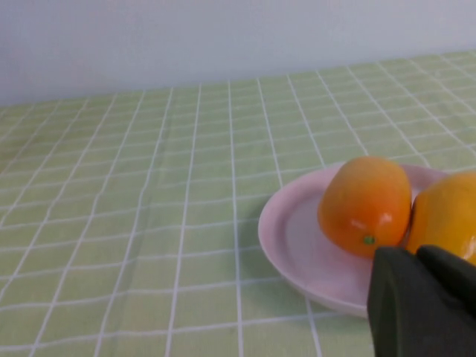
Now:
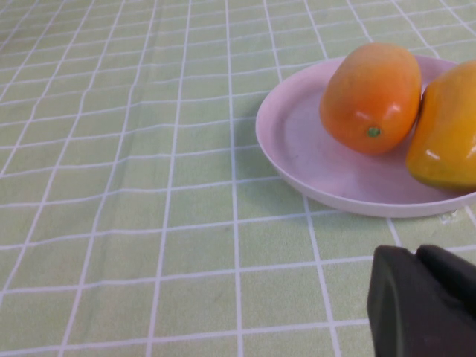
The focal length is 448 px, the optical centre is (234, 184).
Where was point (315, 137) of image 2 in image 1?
[315, 239]
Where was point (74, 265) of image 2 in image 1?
out of view
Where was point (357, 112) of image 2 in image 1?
[352, 222]
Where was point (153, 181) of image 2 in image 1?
[160, 281]
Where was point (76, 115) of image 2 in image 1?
[88, 217]
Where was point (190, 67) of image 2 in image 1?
[197, 171]
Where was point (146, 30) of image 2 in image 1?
[156, 137]
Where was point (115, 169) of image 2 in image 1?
[124, 269]
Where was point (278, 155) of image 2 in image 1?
[280, 257]
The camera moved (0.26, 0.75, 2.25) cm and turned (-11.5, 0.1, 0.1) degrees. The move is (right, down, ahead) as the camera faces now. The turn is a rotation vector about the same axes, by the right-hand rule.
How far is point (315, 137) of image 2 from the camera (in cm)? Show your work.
Same point in image 1: (315, 239)
Lens distortion: small
Without the rotation = (315, 239) rotated by (11.5, -0.1, -0.1) degrees = (314, 149)
Shift in y = 149 − 137 = 12 px
Pixels from centre = 149 − 184 = -35 px
Depth = (focal length × move down − pixels from centre × move ahead) ÷ shift = (448 × 0.75 − (-35) × 2.25) ÷ 12 = (336 − (-78.75)) ÷ 12 = 414.75 ÷ 12 = 34.6 cm
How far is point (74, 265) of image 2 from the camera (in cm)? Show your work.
Same point in image 1: out of view, so can't triangulate
Depth by eye ≈ 28.9 cm
